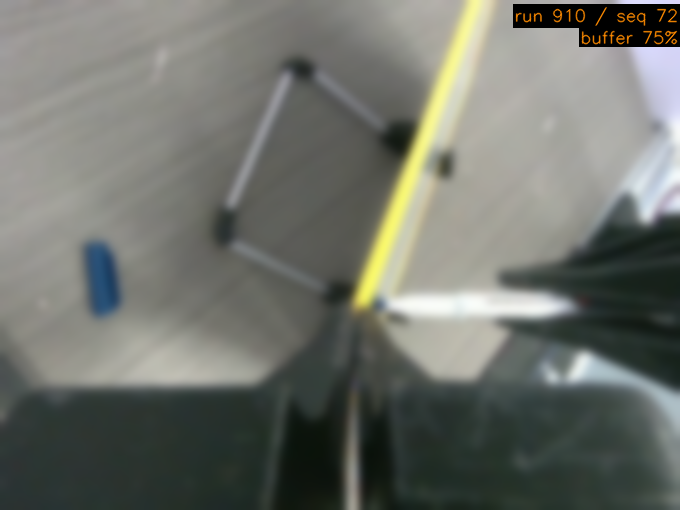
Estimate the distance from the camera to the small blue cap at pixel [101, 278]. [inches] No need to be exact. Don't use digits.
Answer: Ten inches.
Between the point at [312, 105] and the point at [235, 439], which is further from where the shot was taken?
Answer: The point at [312, 105].
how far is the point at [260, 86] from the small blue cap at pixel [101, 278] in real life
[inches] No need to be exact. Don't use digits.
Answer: Seven inches.
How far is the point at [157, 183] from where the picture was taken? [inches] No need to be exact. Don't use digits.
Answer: Twelve inches.
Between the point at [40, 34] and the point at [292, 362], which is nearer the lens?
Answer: The point at [292, 362].
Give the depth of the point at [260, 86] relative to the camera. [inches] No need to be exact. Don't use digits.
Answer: Thirteen inches.
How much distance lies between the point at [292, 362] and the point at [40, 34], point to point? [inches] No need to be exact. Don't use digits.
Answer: Eleven inches.
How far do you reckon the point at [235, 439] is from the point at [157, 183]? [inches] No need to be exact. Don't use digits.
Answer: Eleven inches.
